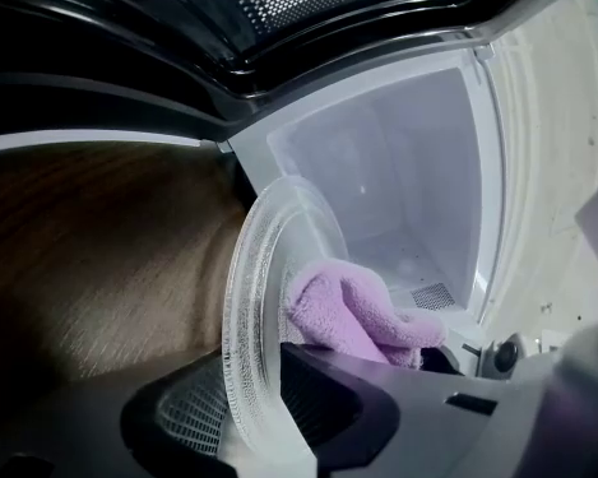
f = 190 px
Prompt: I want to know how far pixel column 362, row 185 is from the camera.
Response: approximately 42.5 cm

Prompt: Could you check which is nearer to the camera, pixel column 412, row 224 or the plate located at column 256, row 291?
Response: the plate located at column 256, row 291

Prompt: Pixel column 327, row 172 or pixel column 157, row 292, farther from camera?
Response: pixel column 327, row 172

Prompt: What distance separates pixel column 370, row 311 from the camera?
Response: approximately 9.6 cm

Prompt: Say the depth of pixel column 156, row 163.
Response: approximately 8.8 cm

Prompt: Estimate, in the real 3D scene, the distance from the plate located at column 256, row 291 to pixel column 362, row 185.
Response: approximately 39.1 cm

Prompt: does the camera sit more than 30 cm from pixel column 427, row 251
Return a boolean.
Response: true

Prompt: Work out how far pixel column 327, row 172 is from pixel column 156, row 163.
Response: approximately 37.6 cm

